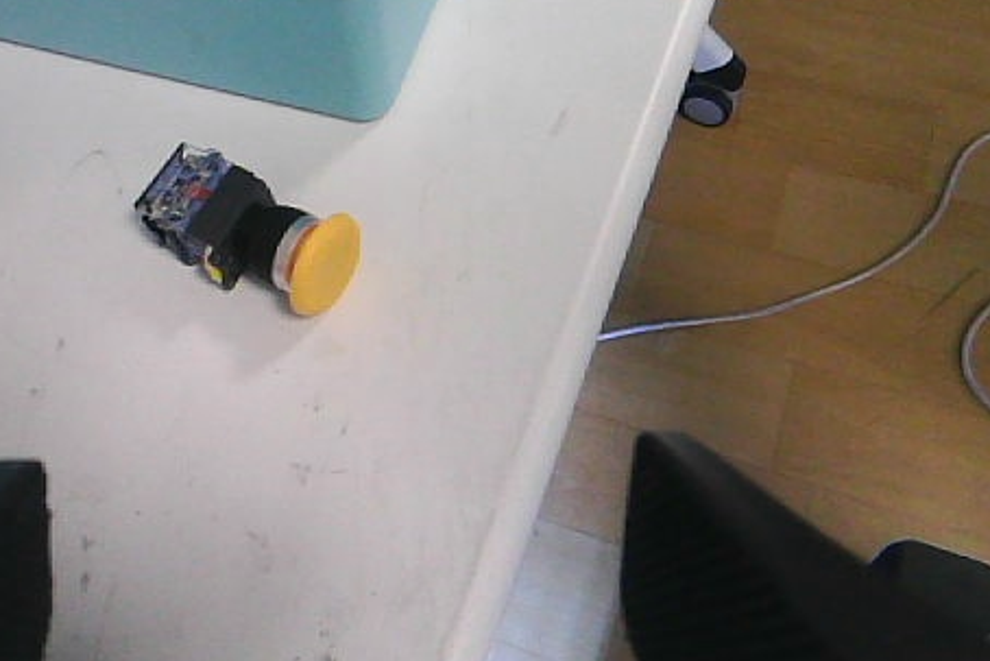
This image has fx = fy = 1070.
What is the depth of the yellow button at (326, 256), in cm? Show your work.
True span ≈ 3.8 cm
Edge pixels: (307, 316), (340, 214)
Span in the image = √((340 − 307)² + (316 − 214)²) = 107 px
Depth = focal length × true span ÷ span in the image = 1070 × 3.8 ÷ 107 = 38.0 cm
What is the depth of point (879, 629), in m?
0.074
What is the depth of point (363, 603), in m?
0.336
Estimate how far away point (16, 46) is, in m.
0.475
